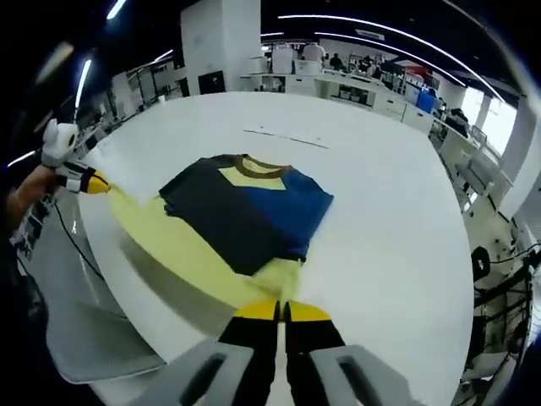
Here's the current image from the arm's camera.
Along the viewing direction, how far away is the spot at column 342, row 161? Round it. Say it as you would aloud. Forty-one centimetres
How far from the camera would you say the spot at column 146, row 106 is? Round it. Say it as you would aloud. Three hundred fifty-three centimetres
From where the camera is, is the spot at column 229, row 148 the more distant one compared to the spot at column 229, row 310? Yep
